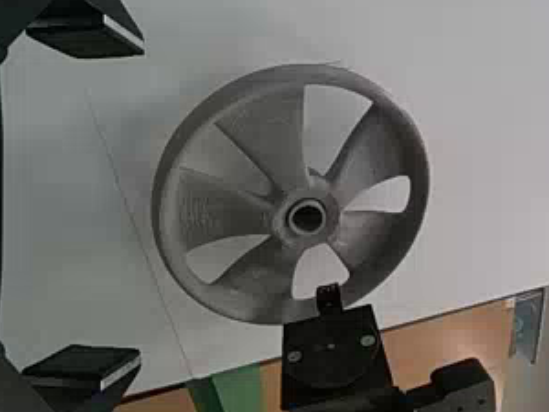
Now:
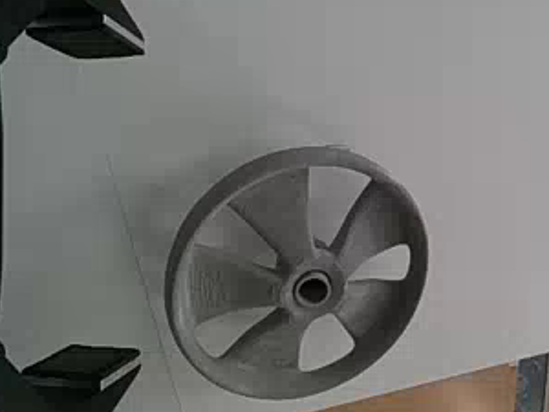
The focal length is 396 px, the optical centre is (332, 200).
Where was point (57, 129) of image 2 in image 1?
[26, 51]
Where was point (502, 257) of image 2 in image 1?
[503, 189]
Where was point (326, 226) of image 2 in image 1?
[322, 153]
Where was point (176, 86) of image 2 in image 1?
[153, 1]
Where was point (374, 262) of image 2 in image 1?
[372, 193]
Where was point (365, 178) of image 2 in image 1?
[365, 102]
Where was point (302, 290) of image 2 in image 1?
[296, 217]
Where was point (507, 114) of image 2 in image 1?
[513, 33]
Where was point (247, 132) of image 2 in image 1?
[234, 54]
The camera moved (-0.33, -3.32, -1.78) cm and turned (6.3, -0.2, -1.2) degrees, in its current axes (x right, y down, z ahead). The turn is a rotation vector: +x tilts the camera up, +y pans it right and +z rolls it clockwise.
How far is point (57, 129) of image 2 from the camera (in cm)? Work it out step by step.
In image 1: (26, 51)
Lens distortion: small
With the camera's turn undone = (26, 51) rotated by (-6.3, 0.2, 1.2) degrees = (41, 93)
Disparity in y = 93 - 129 = -36 px
Pixels from centre = 93 - 200 = -107 px
Depth = (focal length * move down - pixels from centre * move ahead) / disparity = (396 * (-3.32) - (-107) * (-1.78)) / (-36) = (-1314.72 - 190.46) / (-36) = -1505.18 / (-36) = 41.8 cm
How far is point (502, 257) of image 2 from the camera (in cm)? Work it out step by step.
In image 1: (503, 189)
Lens distortion: small
With the camera's turn undone = (503, 189) rotated by (-6.3, 0.2, 1.2) degrees = (505, 236)
Disparity in y = 236 - 257 = -21 px
Pixels from centre = 236 - 200 = 36 px
Depth = (focal length * move down - pixels from centre * move ahead) / disparity = (396 * (-3.32) - 36 * (-1.78)) / (-21) = (-1314.72 - (-64.08)) / (-21) = -1250.64 / (-21) = 59.6 cm
